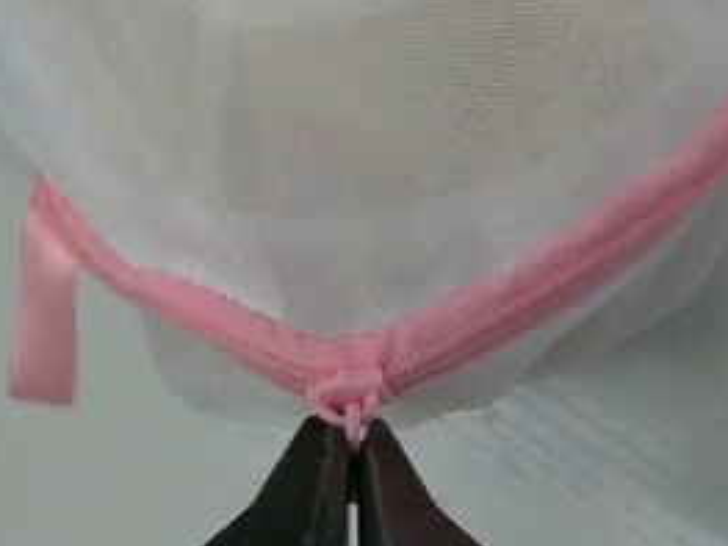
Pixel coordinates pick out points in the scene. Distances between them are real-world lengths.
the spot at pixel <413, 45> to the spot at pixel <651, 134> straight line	32 millimetres
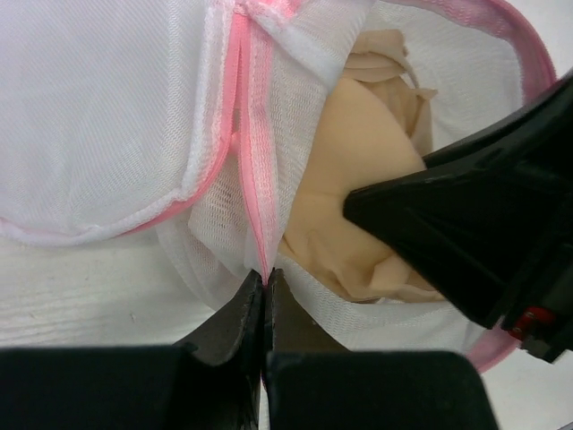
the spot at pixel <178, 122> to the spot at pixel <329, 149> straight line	64 millimetres
